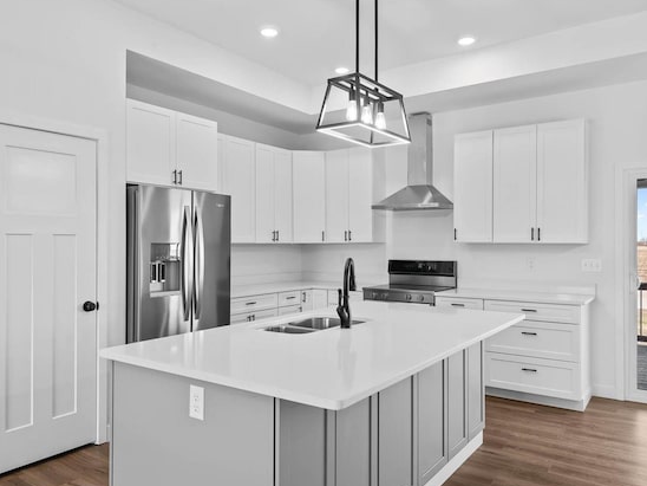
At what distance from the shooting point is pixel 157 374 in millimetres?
2066

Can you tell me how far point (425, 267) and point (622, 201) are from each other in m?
1.86

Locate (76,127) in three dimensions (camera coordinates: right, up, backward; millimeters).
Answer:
(-1563, 731, -3220)

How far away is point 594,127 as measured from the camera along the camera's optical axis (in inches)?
179

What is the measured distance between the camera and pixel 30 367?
9.87ft

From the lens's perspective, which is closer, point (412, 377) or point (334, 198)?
point (412, 377)

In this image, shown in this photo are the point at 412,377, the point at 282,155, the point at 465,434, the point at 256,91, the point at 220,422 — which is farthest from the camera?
the point at 282,155

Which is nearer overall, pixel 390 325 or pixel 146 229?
pixel 390 325

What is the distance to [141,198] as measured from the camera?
3.46 m

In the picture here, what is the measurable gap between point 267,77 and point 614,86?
9.92ft

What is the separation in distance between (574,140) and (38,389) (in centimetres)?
440

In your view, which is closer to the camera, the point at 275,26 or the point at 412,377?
the point at 412,377

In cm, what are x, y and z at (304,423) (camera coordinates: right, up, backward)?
(-7, -64, -183)

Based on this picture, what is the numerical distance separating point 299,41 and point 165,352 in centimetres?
293

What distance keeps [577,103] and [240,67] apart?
9.81ft

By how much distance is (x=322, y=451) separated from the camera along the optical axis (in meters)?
1.94

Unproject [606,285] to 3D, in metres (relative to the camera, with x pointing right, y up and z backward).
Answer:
(2.44, -0.37, -4.50)

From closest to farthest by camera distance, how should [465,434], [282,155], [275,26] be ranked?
[465,434]
[275,26]
[282,155]

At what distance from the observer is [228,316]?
4.08 meters

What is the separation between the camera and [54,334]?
3137mm

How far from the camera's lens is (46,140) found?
122 inches

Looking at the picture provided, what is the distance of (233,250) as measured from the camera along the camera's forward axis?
5.40 meters

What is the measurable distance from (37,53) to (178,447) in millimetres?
2459
